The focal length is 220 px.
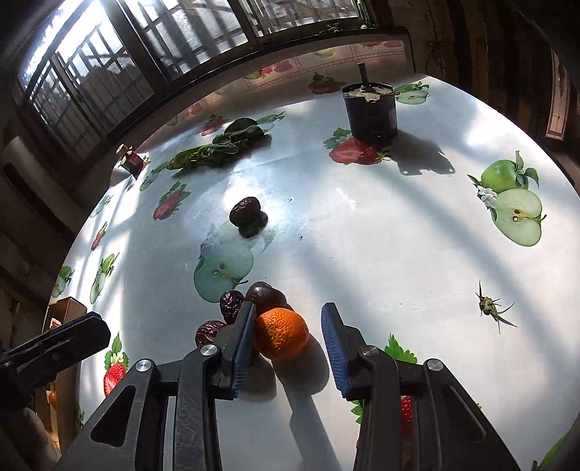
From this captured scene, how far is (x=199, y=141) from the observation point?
40.6 cm

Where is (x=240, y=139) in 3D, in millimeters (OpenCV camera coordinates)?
(-66, -157, 284)

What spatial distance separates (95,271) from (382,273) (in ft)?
1.42

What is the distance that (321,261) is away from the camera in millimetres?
154

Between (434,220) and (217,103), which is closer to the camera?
(434,220)

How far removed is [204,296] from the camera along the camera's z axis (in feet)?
0.56

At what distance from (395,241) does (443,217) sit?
0.154 feet

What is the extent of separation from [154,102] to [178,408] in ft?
5.05

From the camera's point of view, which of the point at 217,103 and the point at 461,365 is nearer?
the point at 461,365

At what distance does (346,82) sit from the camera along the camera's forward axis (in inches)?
13.40

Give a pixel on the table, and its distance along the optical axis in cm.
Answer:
[381, 236], 14.8 cm

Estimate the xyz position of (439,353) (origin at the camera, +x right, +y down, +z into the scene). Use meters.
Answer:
(0.086, 0.058, 0.093)

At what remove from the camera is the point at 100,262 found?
29.4 centimetres

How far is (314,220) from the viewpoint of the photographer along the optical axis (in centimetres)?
17.6

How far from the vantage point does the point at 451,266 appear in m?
0.12

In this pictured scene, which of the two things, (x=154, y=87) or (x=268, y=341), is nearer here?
(x=268, y=341)

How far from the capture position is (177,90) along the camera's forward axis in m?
0.85

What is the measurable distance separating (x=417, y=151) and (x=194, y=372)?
0.25 meters

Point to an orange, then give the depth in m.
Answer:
[281, 333], 0.109 m
